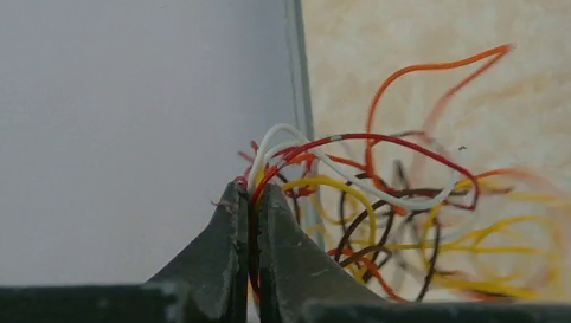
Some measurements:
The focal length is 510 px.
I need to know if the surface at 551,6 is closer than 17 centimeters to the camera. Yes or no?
No.
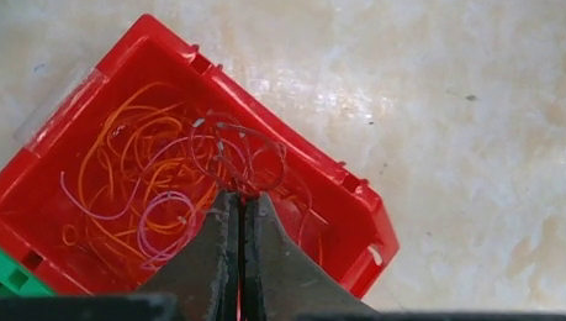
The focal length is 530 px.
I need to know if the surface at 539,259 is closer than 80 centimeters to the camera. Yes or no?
Yes.
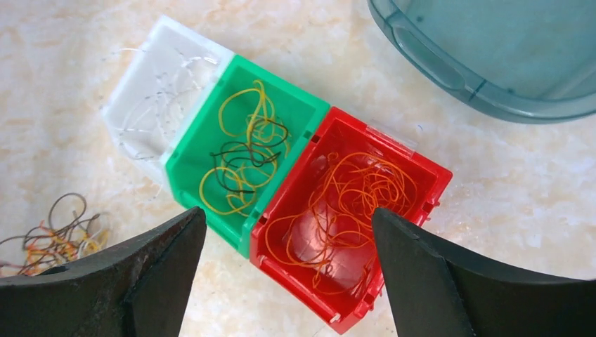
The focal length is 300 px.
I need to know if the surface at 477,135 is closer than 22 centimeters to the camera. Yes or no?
No.
